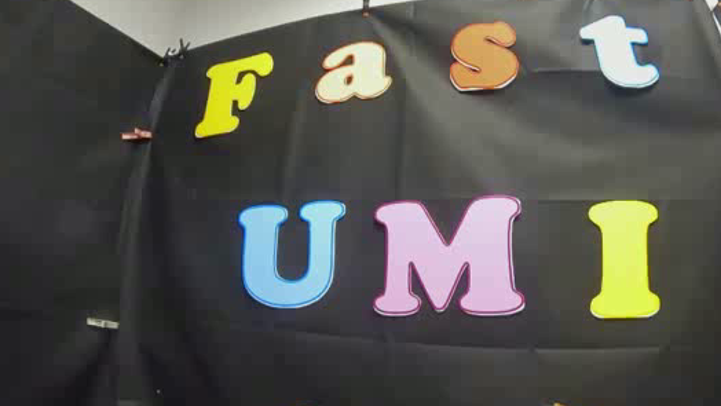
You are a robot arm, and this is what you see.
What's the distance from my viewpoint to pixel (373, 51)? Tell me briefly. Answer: Close to 1.30 m.
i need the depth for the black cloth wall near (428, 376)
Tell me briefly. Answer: Roughly 0.90 m from the viewpoint.
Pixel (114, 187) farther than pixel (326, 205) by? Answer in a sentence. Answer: Depth difference is 0.26 m.
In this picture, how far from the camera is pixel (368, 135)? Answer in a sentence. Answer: It's about 1.18 m away.
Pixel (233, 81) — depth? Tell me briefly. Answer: 1.47 m, roughly.
